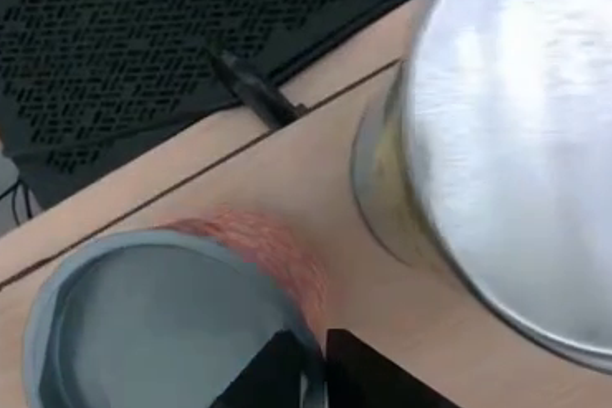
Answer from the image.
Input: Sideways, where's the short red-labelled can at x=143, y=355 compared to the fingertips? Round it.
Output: 0.04m to the left
